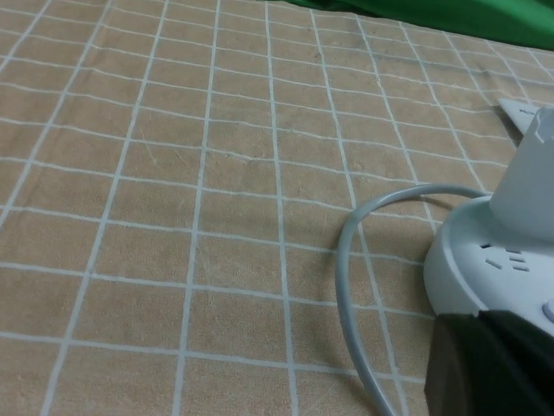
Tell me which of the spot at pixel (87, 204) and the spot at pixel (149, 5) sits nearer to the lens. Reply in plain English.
Going with the spot at pixel (87, 204).
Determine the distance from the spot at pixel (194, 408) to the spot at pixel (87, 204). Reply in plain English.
Roughly 142 mm.
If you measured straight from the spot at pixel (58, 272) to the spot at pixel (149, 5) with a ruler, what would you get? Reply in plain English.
My estimate is 370 mm.
